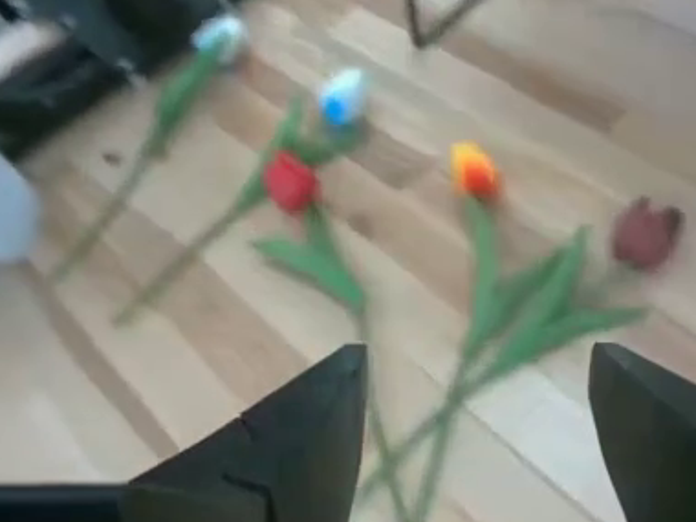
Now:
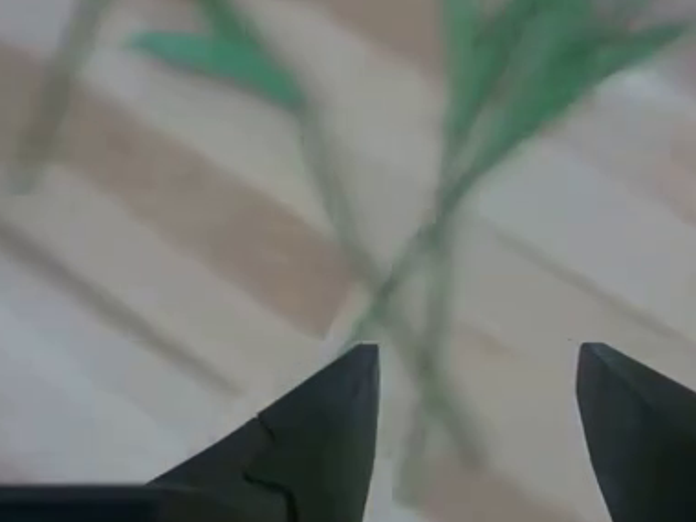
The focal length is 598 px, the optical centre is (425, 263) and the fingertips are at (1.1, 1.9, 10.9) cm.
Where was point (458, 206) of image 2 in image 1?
[463, 404]
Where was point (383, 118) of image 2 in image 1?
[419, 331]
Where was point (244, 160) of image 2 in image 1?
[306, 338]
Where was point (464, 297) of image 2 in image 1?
[455, 476]
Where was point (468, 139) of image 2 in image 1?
[478, 357]
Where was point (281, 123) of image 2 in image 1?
[342, 318]
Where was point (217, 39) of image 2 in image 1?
[313, 252]
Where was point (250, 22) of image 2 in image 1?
[340, 248]
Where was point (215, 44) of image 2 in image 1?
[310, 255]
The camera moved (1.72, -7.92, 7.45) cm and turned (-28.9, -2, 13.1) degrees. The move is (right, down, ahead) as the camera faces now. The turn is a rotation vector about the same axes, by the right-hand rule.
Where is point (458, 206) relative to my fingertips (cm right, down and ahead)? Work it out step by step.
Same point in image 1: (463, 404)
Lens distortion: small
Without the rotation = (463, 404) rotated by (28.9, 2, -13.1) degrees = (481, 83)
Parallax in y = 83 − 206 = -123 px
Pixels from centre = 83 − 263 = -180 px
Depth = (focal length × move down − pixels from centre × move ahead) ÷ parallax = (598 × (-7.92) − (-180) × 7.45) ÷ (-123) = (-4736.16 − (-1341)) ÷ (-123) = -3395.16 ÷ (-123) = 27.6 cm
Right of the camera = (x − centre x) × depth ÷ focal length = (458 − 425) × 27.6 ÷ 598 = 1.5 cm
Down from the camera = (y − centre y) × depth ÷ focal length = (206 − 263) × 27.6 ÷ 598 = -2.6 cm
From the fingertips = (right, down, depth) − fingertips = (1.5, -2.6, 27.6) − (1.1, 1.9, 10.9) = (0.4, -4.5, 16.7) cm
Between the fingers? no
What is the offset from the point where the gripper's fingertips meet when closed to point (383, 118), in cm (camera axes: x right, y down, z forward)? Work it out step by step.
Same point in image 1: (419, 331)
Lens distortion: small
Without the rotation = (419, 331) rotated by (28.9, 2, -13.1) degrees = (420, 16)
Parallax in y = 16 − 118 = -102 px
Pixels from centre = 16 − 263 = -247 px
Depth = (focal length × move down − pixels from centre × move ahead) ÷ parallax = (598 × (-7.92) − (-247) × 7.45) ÷ (-102) = (-4736.16 − (-1840.15)) ÷ (-102) = -2896.01 ÷ (-102) = 28.4 cm
Right of the camera = (x − centre x) × depth ÷ focal length = (383 − 425) × 28.4 ÷ 598 = -2.0 cm
Down from the camera = (y − centre y) × depth ÷ focal length = (118 − 263) × 28.4 ÷ 598 = -6.9 cm
From the fingertips = (right, down, depth) − fingertips = (-2.0, -6.9, 28.4) − (1.1, 1.9, 10.9) = (-3.1, -8.8, 17.5) cm
Between the fingers? no
